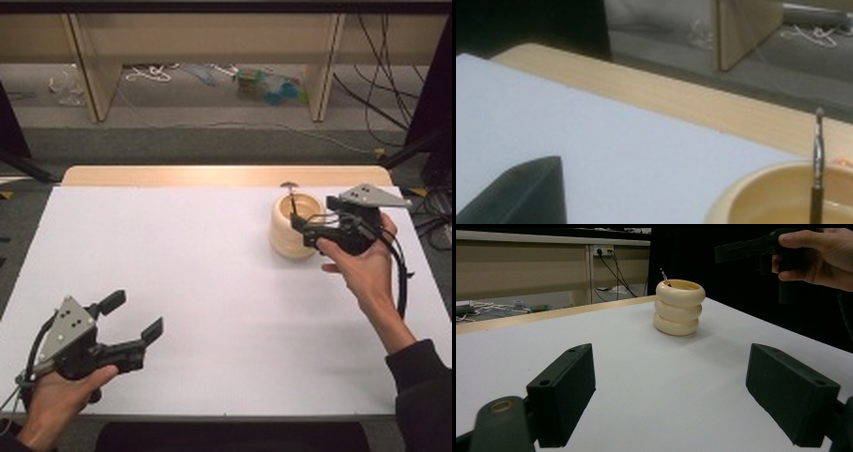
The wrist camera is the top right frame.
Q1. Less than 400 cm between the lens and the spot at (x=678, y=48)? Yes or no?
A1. yes

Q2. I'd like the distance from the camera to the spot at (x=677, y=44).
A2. Around 2.232 m.

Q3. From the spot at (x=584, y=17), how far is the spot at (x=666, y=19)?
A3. Roughly 1.165 m in a straight line.

